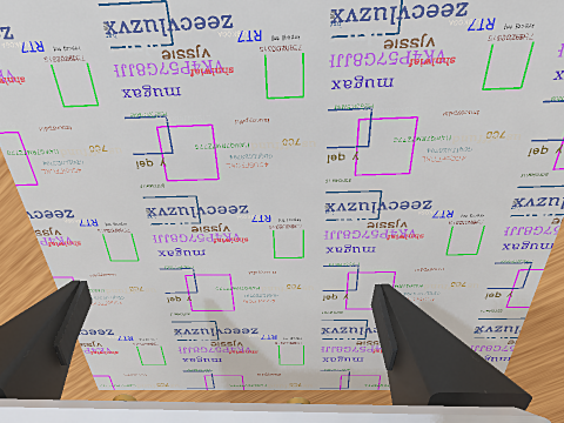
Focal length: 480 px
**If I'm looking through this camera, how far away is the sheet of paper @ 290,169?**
The sheet of paper lies at roughly 17.7 centimetres from the camera.

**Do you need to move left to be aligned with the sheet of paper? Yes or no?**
No.

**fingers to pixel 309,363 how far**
Pixel 309,363 lies roughly 11.3 centimetres from the fingertips.

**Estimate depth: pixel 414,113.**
In this image, the depth of pixel 414,113 is roughly 16.2 centimetres.

